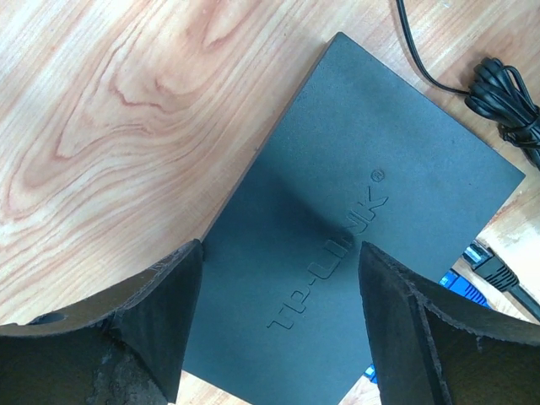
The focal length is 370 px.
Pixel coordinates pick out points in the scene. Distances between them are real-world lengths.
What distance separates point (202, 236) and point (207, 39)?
85mm

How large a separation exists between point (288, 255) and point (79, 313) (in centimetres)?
9.1

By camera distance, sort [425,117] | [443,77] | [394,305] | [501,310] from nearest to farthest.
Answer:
1. [394,305]
2. [425,117]
3. [443,77]
4. [501,310]

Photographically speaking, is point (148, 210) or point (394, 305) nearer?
point (394, 305)

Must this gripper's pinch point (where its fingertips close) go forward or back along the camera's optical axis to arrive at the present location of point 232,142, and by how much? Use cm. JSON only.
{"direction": "forward", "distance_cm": 1.9}

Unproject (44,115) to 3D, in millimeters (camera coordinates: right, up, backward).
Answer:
(-99, 38, -163)

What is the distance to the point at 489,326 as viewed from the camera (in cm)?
6.7

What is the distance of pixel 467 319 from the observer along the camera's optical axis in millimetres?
73

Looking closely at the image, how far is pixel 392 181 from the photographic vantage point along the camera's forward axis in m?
0.148

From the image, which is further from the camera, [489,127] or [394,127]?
[489,127]

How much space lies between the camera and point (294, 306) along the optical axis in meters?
0.161

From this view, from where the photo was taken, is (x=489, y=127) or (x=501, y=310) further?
(x=501, y=310)

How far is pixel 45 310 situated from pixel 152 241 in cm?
6.8

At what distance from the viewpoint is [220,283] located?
158 millimetres

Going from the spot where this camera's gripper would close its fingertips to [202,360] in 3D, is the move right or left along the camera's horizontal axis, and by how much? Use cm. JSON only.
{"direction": "left", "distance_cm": 3.4}

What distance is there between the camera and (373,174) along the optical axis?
14.7 centimetres

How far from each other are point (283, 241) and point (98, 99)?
0.102m

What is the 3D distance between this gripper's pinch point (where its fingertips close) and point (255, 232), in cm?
1.2

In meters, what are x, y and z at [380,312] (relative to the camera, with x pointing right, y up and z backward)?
(0.035, -0.035, -0.114)

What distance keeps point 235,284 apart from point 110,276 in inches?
2.75

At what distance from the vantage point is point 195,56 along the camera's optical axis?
158 mm

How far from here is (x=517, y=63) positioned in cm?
16.1

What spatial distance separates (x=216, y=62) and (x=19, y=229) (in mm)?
122

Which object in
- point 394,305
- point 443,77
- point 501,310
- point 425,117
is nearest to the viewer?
point 394,305

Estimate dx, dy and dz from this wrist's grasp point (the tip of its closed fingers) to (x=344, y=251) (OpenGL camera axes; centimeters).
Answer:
(2.8, -0.2, -0.6)

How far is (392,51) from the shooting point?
0.522ft

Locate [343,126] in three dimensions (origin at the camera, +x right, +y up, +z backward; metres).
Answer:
(0.029, 0.030, -0.142)
